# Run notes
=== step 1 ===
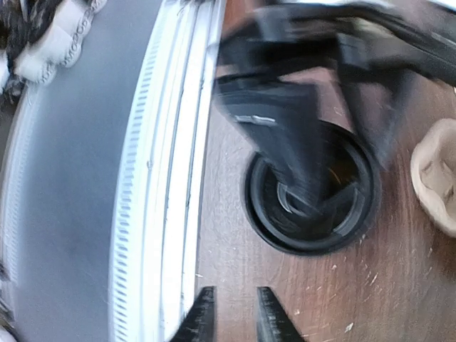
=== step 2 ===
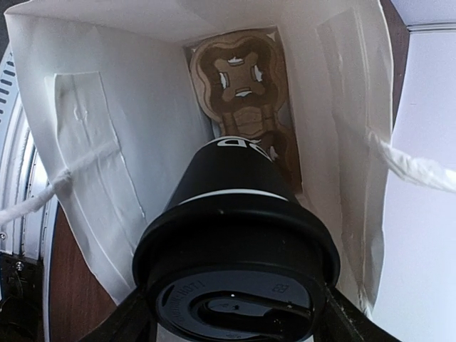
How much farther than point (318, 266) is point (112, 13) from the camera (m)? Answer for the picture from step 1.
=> 0.208 m.
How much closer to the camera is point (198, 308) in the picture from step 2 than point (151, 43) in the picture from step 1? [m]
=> 0.286 m.
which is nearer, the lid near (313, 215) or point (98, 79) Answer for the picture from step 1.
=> The lid near (313, 215).
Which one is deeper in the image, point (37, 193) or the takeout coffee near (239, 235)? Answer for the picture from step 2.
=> Point (37, 193).
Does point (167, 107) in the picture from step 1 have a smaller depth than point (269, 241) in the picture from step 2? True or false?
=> False.
